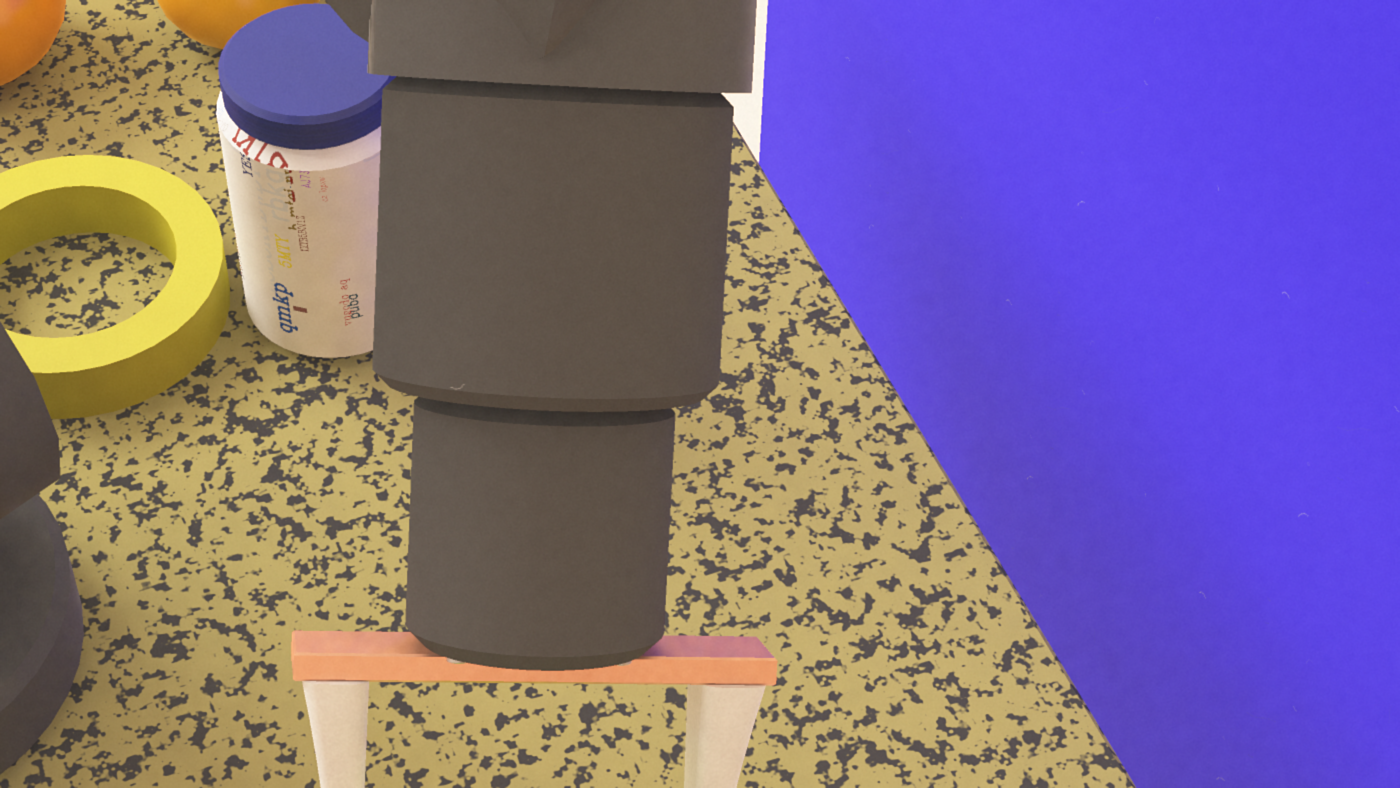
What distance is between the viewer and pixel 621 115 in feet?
1.650

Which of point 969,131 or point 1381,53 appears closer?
point 1381,53

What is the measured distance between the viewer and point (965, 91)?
1.156 m

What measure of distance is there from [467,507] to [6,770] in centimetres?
34.3

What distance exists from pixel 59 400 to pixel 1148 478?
45.3 centimetres

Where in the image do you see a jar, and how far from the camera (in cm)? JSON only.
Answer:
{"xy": [304, 176], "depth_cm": 85.0}

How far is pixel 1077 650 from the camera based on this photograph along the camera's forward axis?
1.210m

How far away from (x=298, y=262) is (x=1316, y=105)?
350 millimetres

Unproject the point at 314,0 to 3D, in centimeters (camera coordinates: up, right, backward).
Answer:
(15.4, -15.1, -101.4)

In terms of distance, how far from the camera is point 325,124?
0.837 metres

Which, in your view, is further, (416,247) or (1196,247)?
(1196,247)

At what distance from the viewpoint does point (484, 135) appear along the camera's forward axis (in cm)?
50.3

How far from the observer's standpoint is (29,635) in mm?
797

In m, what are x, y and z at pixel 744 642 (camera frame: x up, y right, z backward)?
(-0.054, 0.010, -0.563)

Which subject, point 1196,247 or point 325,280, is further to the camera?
point 1196,247

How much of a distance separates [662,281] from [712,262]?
0.017 metres

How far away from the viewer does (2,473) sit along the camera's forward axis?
74.8 cm

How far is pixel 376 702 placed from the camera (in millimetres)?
825
